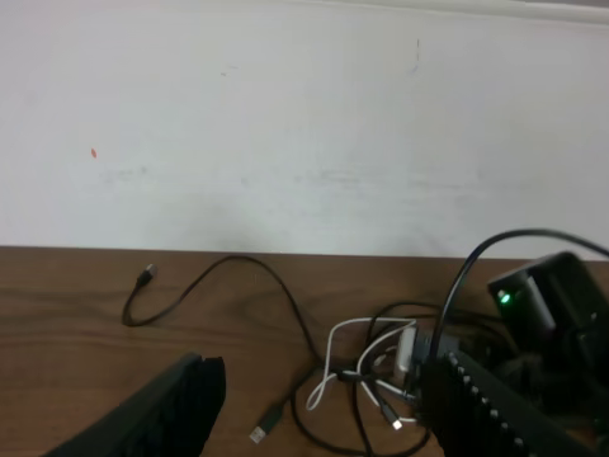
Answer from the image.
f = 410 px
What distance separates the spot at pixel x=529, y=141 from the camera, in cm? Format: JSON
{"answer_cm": 49.4}
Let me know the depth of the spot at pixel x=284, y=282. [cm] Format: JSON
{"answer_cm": 59.1}
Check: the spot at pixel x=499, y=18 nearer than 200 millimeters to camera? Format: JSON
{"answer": false}
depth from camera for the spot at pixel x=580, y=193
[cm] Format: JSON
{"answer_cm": 55.1}
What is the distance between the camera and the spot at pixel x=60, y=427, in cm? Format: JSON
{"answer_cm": 44.0}
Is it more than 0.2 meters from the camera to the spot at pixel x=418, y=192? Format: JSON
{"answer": true}
